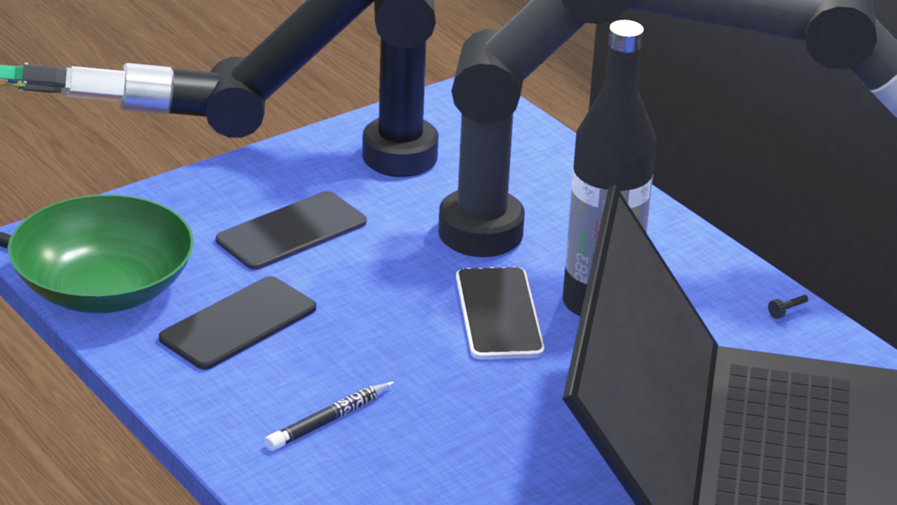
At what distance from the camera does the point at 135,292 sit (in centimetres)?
199.2

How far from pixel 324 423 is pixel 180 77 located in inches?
20.15

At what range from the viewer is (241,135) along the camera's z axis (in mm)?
2272

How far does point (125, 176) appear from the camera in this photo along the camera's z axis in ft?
11.57

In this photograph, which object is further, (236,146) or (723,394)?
(236,146)

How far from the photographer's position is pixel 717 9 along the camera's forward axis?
199.4 centimetres

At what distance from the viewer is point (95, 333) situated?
6.622 feet

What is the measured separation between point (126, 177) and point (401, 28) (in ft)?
4.71

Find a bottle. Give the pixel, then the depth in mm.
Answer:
[609,158], 1965 mm

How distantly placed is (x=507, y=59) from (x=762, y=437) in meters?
0.44

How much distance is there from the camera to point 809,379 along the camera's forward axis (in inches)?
78.03

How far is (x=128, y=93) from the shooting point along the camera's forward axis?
87.94 inches

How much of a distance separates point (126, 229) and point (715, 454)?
2.110 ft

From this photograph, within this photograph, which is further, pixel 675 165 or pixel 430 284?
pixel 675 165

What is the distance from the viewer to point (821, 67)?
2.28 meters

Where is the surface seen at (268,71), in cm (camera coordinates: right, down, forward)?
(-18.9, -19.0, 223.5)

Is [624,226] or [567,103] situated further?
[567,103]

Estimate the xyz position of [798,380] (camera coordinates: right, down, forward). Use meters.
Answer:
(0.326, 0.119, 1.978)
